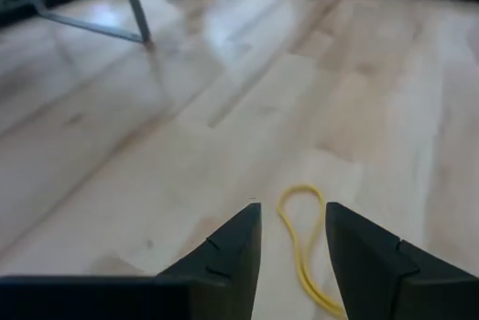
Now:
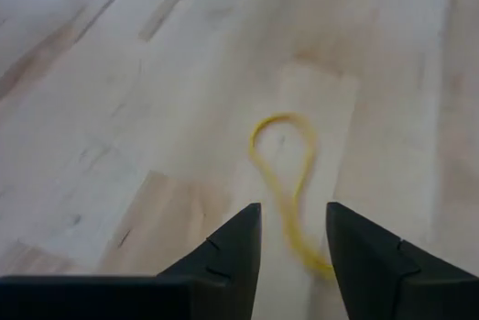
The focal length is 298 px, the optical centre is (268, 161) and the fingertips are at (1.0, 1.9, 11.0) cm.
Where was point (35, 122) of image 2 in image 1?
[131, 175]
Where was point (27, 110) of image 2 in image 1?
[127, 167]
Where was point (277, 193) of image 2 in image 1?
[295, 242]
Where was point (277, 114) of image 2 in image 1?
[301, 184]
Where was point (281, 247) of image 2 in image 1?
[294, 285]
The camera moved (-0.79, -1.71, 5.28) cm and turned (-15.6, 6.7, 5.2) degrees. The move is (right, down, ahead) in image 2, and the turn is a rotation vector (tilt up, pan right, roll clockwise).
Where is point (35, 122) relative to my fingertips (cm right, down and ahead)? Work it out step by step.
Same point in image 1: (131, 175)
Lens distortion: small
Without the rotation = (131, 175) rotated by (15.6, -6.7, -5.2) degrees = (81, 106)
Parallax in x = 81 - 35 = 46 px
Pixels from centre = 81 - 268 = -187 px
Depth = (focal length * move right - pixels from centre * move ahead) / parallax = (298 * (-0.79) - (-187) * 5.28) / 46 = (-235.42 - (-987.36)) / 46 = 751.94 / 46 = 16.3 cm
Right of the camera ≈ -13.0 cm
Down from the camera ≈ -2.2 cm
From the fingertips = (right, down, depth) - fingertips = (-13.0, -2.2, 16.3) - (1.0, 1.9, 11.0) = (-14.0, -4.1, 5.3) cm
Between the fingers? no
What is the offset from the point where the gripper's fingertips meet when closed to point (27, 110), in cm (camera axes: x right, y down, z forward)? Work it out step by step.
Same point in image 1: (127, 167)
Lens distortion: small
Without the rotation = (127, 167) rotated by (15.6, -6.7, -5.2) degrees = (74, 98)
Parallax in x = 74 - 27 = 47 px
Pixels from centre = 74 - 268 = -194 px
Depth = (focal length * move right - pixels from centre * move ahead) / parallax = (298 * (-0.79) - (-194) * 5.28) / 47 = (-235.42 - (-1024.32)) / 47 = 788.9 / 47 = 16.8 cm
Right of the camera ≈ -13.8 cm
Down from the camera ≈ -2.9 cm
From the fingertips = (right, down, depth) - fingertips = (-13.8, -2.9, 16.8) - (1.0, 1.9, 11.0) = (-14.8, -4.8, 5.8) cm
Between the fingers? no
